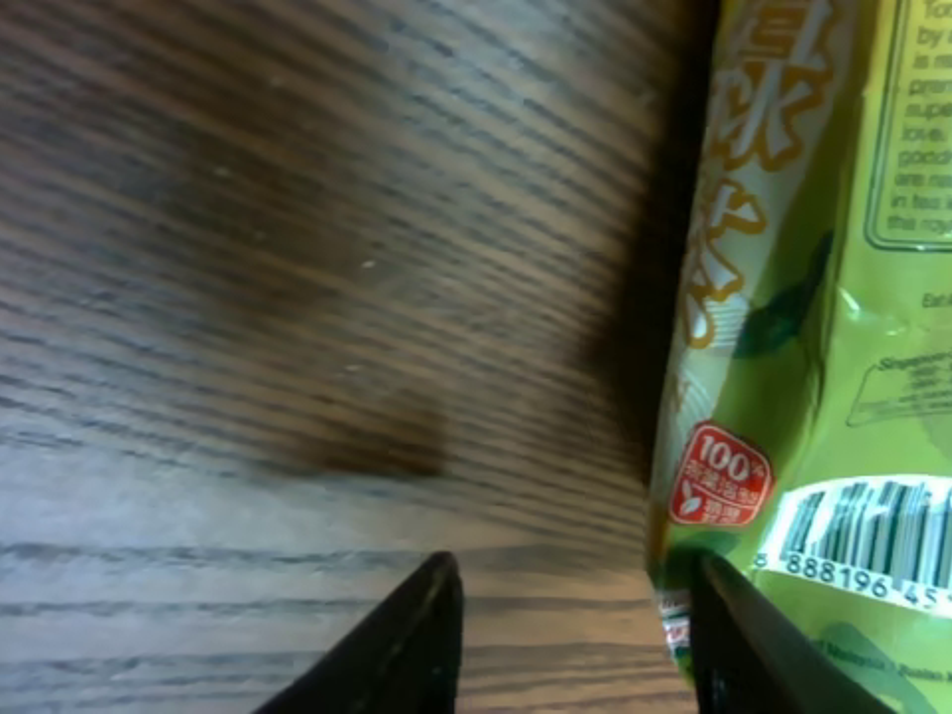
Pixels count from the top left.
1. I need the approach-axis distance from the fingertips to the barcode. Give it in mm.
Approx. 8 mm
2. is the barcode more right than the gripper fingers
Yes
